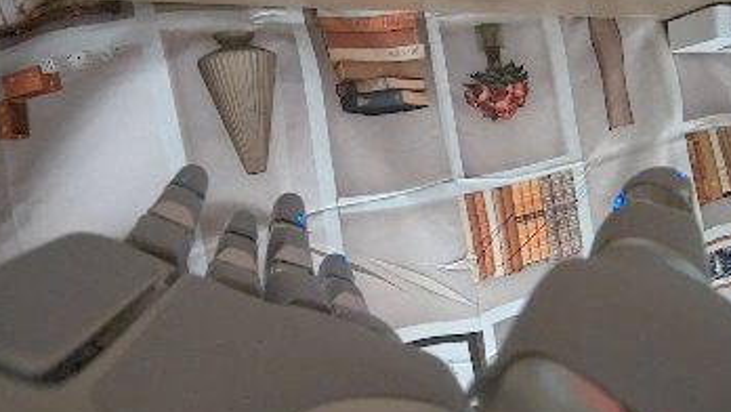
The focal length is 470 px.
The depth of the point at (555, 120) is 0.628 m.
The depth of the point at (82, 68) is 0.425 m.
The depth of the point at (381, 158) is 0.530 m.
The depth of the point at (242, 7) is 0.475 m.
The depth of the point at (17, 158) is 0.411 m.
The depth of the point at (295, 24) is 0.498 m.
